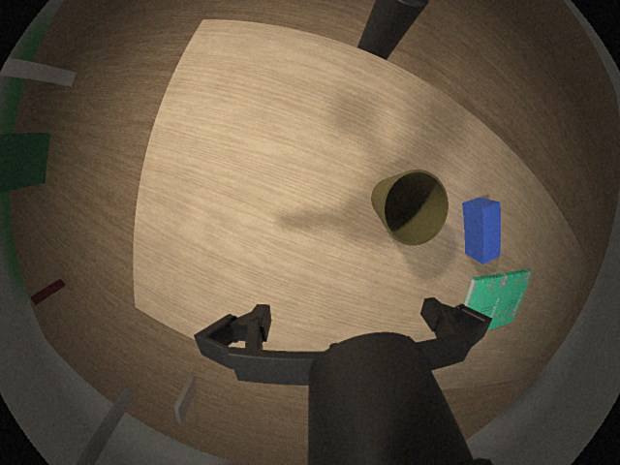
- What's the distance from my viewpoint to the cup located at (411, 205)?
- about 29.1 cm
- Distance between the cup located at (411, 205) and the block located at (482, 229) please
- about 12.8 cm
- distance camera the book located at (498, 295)
- about 34.1 cm
